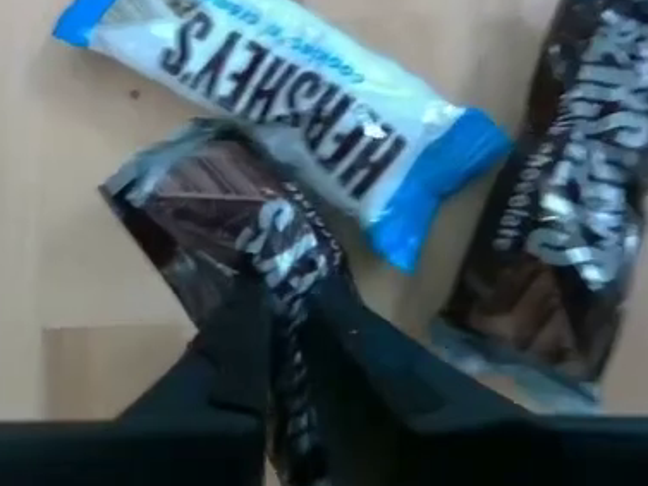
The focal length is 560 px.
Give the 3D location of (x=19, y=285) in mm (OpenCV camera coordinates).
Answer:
(-56, 8, 98)

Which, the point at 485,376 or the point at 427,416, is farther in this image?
the point at 485,376

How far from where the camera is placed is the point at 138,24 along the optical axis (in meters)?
0.094

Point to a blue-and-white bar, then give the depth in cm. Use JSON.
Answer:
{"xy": [270, 72], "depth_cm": 9.3}

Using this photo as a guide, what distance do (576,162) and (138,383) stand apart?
7.9cm

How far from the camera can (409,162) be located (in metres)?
0.092

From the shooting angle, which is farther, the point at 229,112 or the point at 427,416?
the point at 229,112

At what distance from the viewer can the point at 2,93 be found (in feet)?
0.323

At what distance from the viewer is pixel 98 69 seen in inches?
3.89

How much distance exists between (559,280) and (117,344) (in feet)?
0.239

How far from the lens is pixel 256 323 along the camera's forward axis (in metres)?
0.084

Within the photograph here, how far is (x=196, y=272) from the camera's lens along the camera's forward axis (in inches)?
3.84

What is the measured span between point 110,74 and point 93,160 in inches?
0.65

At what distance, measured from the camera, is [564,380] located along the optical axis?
9.1 centimetres

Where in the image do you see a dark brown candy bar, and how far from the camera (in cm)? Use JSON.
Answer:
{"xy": [220, 208], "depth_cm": 9.8}

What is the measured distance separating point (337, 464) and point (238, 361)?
0.084 ft

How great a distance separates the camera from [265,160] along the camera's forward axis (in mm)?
100

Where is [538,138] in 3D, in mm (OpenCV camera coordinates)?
(33, -16, 91)
